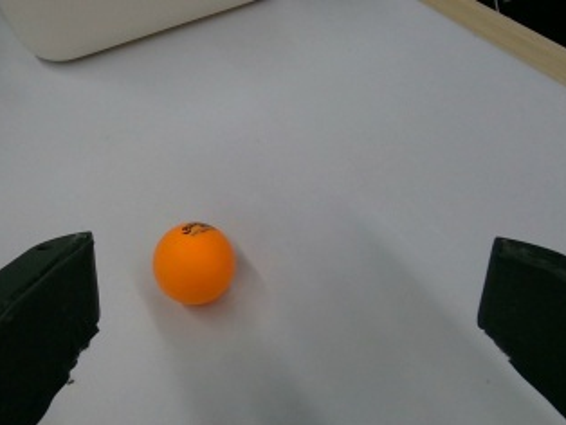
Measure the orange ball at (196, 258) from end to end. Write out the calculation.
Physical span ≈ 3.7 cm
Edge pixels: (176, 300), (212, 227)
Span in pixels = √((212 − 176)² + (300 − 227)²) = 81 px
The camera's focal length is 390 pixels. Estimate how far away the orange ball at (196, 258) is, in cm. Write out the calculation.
Distance from the camera = focal length × physical span ÷ span in pixels = 390 × 3.7 ÷ 81 = 17.8 cm
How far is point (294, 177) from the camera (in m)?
0.253
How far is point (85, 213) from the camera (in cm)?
23.3
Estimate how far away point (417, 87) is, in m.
0.310
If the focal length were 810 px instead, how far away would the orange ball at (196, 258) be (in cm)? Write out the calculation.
Distance from the camera = focal length × physical span ÷ span in pixels = 810 × 3.7 ÷ 81 = 37.0 cm
